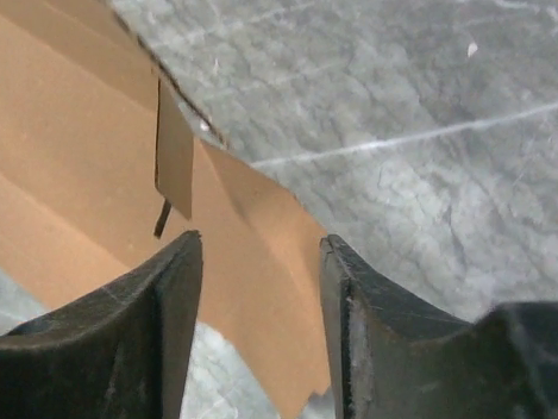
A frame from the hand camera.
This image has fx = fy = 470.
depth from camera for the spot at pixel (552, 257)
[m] It's about 0.198 m away.
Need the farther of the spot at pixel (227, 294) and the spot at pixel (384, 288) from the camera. Probably the spot at pixel (227, 294).
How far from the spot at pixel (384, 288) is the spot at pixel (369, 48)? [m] Best guess: 0.151 m.
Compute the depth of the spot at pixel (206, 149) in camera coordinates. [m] The camera is 0.225 m from the spot at pixel (206, 149).
